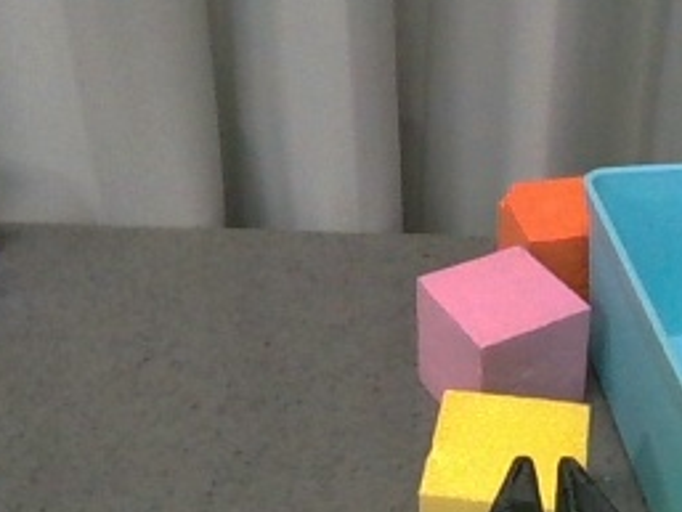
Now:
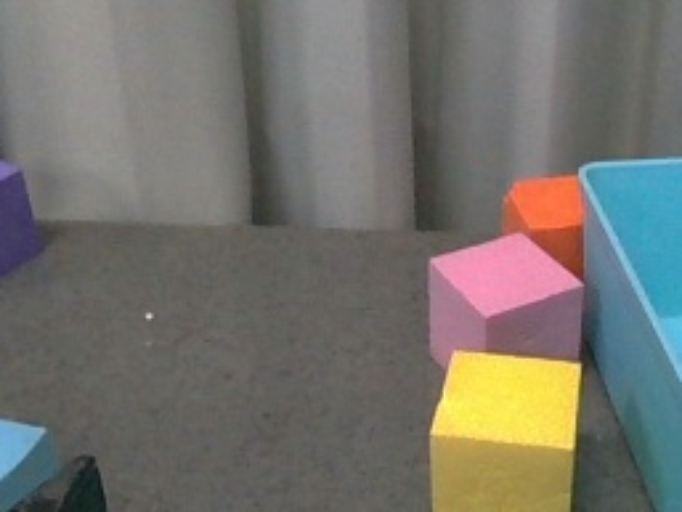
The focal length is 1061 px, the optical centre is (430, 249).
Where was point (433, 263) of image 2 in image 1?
[422, 282]
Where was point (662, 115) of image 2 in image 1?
[671, 111]
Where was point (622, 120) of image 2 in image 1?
[628, 114]
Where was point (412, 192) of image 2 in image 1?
[399, 188]
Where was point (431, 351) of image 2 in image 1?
[419, 375]
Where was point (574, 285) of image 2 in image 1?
[579, 308]
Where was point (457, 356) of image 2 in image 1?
[450, 396]
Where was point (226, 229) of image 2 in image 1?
[196, 233]
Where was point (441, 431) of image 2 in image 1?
[433, 489]
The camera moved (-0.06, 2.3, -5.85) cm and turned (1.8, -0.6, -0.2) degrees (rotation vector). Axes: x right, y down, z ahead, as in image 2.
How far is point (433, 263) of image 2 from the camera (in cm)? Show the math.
Match in image 1: (422, 282)
Lens distortion: small
Without the rotation = (422, 282) rotated by (-1.8, 0.6, 0.2) degrees = (433, 315)
Shift in y = 315 - 263 = 52 px
Pixels from centre = 315 - 249 = 66 px
Depth = (focal length · move down - pixels from centre · move ahead) / shift = (1061 · 2.3 - 66 · (-5.85)) / 52 = (2440.3 - (-386.1)) / 52 = 2826.4 / 52 = 54.4 cm
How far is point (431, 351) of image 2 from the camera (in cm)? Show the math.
Match in image 1: (419, 375)
Lens distortion: small
Without the rotation = (419, 375) rotated by (-1.8, 0.6, 0.2) degrees = (430, 409)
Shift in y = 409 - 351 = 58 px
Pixels from centre = 409 - 249 = 160 px
Depth = (focal length · move down - pixels from centre · move ahead) / shift = (1061 · 2.3 - 160 · (-5.85)) / 58 = (2440.3 - (-936)) / 58 = 3376.3 / 58 = 58.2 cm
